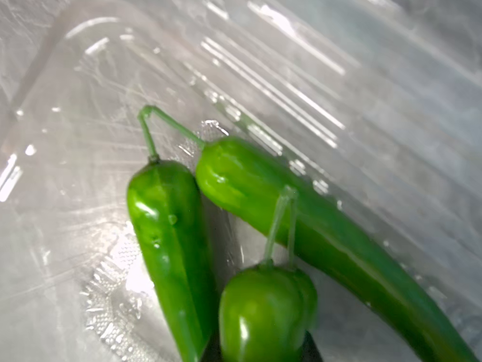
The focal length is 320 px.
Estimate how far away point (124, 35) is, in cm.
12.9
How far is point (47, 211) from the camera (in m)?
0.137
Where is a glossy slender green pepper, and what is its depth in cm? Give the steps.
Position in the image: (269, 298)
Opposite edges: (220, 347), (302, 349)
Apparent span = sqrt((302 - 220)**2 + (349 - 347)**2) = 82 px
Actual span ~ 2.0 cm
Distance = focal length * actual span / apparent span = 320 * 2.0 / 82 = 7.8 cm
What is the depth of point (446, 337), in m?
0.102
